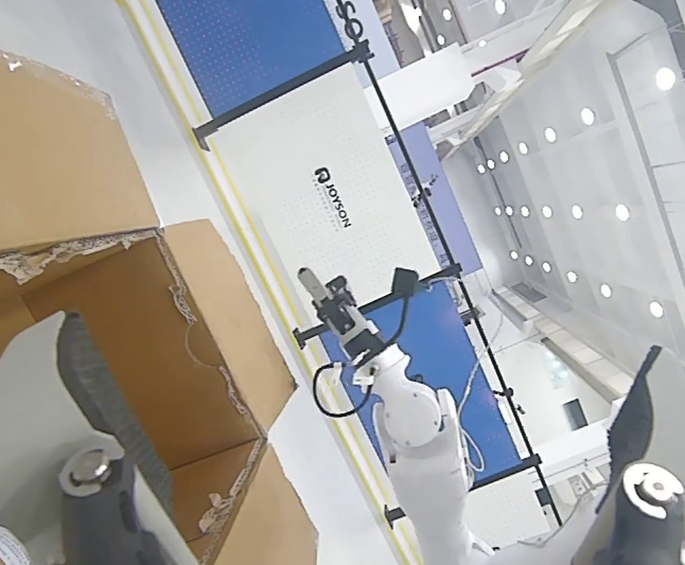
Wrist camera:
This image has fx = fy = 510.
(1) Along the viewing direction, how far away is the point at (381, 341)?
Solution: around 0.68 meters
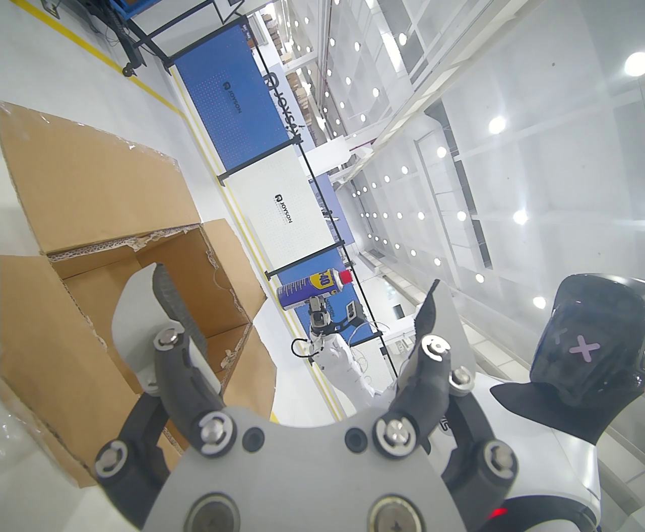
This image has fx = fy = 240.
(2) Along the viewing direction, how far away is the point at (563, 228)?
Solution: around 3.57 meters
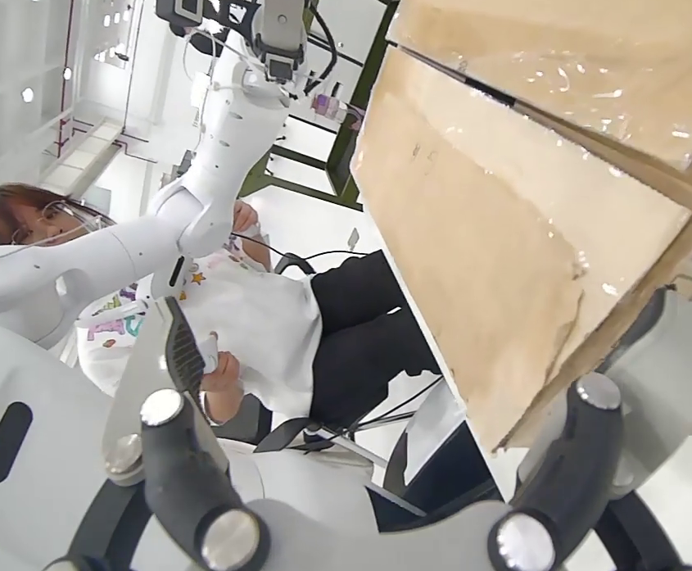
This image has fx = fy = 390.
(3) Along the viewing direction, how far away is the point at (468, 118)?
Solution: around 0.22 meters
